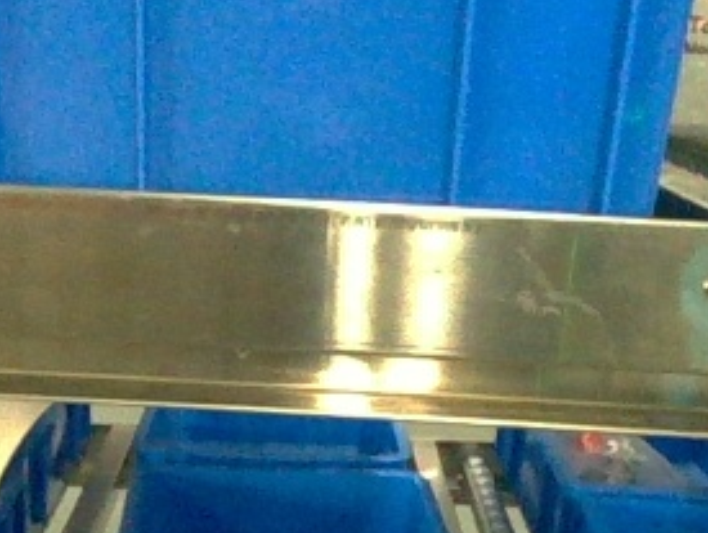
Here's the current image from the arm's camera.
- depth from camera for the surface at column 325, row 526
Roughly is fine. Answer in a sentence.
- In this image, the depth of the surface at column 325, row 526 is roughly 1149 millimeters.
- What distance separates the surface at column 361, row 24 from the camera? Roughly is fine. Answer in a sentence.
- Along the camera's viewing axis, the surface at column 361, row 24 is 451 millimeters out.
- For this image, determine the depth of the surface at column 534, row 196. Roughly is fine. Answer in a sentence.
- Relative to the camera, the surface at column 534, row 196 sits at a depth of 477 millimeters.
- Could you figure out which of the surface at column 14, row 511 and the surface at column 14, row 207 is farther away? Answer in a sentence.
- For the surface at column 14, row 511 versus the surface at column 14, row 207, the deeper object is the surface at column 14, row 511.
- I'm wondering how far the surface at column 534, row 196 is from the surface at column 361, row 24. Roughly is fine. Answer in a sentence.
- A string stretched from the surface at column 361, row 24 to the surface at column 534, row 196 would measure 106 millimeters.
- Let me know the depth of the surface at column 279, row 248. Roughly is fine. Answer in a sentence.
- The depth at the surface at column 279, row 248 is 392 millimeters.
